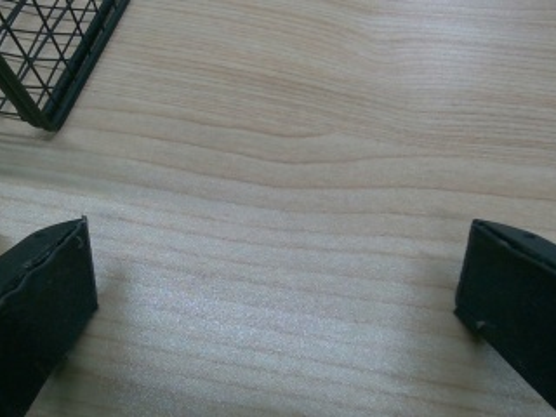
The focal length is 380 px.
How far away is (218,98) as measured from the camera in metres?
0.126

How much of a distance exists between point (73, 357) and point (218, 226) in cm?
4.8

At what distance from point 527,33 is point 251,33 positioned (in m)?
0.104

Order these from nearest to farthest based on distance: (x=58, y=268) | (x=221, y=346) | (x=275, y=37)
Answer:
(x=58, y=268)
(x=221, y=346)
(x=275, y=37)

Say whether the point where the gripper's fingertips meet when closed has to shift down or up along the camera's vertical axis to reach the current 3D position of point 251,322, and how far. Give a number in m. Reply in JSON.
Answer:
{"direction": "down", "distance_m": 0.022}

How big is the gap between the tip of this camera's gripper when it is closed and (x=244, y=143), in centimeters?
2.9

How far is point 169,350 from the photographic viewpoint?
3.52 inches

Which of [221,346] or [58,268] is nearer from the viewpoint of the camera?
[58,268]

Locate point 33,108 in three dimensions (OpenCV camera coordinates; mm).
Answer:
(-71, -29, 103)

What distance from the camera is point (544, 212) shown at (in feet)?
0.378

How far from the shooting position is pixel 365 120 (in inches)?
4.96

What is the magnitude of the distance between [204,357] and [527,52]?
0.502 feet

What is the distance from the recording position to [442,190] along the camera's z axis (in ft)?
0.380

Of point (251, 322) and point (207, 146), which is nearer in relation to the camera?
point (251, 322)

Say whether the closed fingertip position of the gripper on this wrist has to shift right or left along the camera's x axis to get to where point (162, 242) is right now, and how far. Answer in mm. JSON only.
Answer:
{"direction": "left", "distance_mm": 30}

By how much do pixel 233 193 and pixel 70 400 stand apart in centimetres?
6.6

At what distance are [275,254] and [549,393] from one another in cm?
6.1

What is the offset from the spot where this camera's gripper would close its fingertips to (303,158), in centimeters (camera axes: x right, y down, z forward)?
(0.9, -2.2, 0.5)

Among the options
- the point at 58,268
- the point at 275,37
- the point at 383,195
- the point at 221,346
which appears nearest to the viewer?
the point at 58,268

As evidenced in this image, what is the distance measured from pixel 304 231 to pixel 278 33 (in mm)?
81

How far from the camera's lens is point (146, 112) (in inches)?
4.77

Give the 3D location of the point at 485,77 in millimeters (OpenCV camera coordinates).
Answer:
(72, -46, 138)

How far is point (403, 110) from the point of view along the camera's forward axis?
0.129 m

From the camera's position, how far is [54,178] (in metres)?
0.108

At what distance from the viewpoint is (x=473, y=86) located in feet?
0.447

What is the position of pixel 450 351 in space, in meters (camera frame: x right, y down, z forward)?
(0.042, 0.035, 0.095)
